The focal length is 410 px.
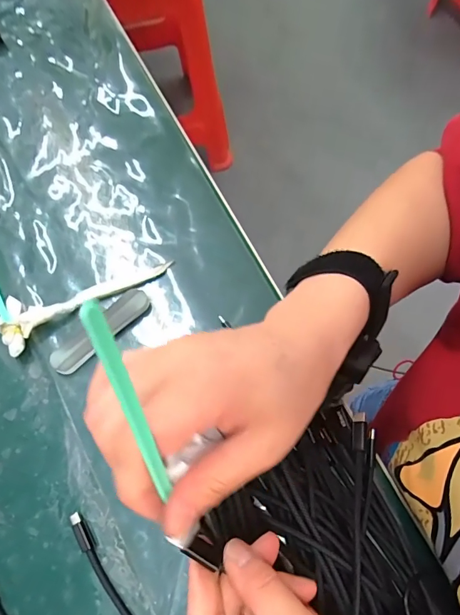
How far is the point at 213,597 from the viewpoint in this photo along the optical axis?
15.5 centimetres

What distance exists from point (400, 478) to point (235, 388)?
0.166m

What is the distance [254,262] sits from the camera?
342mm

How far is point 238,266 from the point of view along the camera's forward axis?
0.342 meters

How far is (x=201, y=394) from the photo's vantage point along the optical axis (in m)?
0.143

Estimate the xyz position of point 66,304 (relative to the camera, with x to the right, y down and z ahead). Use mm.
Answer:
(-122, 4, 323)

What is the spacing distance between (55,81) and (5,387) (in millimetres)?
305

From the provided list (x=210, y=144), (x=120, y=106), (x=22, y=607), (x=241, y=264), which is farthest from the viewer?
(x=210, y=144)

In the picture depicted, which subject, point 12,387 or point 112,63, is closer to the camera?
point 12,387

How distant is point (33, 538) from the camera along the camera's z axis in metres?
0.252

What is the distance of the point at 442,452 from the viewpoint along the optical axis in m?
0.207

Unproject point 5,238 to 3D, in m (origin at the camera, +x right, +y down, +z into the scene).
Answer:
(-0.180, -0.047, 0.363)

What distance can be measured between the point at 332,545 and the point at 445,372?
15.0cm

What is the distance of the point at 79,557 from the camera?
0.245 metres

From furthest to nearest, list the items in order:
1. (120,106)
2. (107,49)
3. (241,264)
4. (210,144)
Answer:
1. (210,144)
2. (107,49)
3. (120,106)
4. (241,264)

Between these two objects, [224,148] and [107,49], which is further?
[224,148]

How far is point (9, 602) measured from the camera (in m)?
0.234

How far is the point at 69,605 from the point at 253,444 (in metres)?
0.192

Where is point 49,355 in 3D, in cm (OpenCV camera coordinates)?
(-13.5, 4.1, 31.3)

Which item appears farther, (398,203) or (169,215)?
(169,215)

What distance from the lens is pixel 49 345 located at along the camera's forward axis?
317mm

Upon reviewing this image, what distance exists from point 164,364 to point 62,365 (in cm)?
17.6

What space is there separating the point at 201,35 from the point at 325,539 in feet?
4.029
